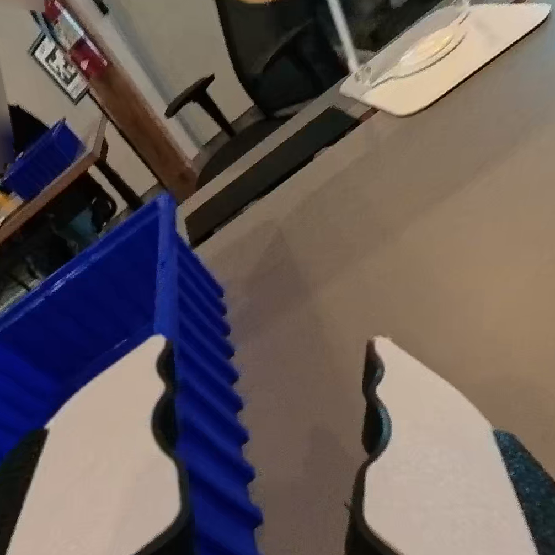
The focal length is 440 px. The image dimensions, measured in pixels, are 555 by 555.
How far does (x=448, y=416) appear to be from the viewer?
92 mm

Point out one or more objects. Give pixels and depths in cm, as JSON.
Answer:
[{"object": "blue bin", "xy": [85, 318], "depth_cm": 48.0}]

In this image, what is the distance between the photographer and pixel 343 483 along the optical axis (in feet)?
0.763

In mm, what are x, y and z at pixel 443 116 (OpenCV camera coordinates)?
(160, -143, 478)

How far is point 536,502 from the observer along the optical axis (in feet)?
0.230

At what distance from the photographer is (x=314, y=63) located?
1.574 m

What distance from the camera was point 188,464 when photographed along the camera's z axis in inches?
7.96

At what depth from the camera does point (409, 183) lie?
1.393 feet

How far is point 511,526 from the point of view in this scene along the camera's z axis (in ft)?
0.214

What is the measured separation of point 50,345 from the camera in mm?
487
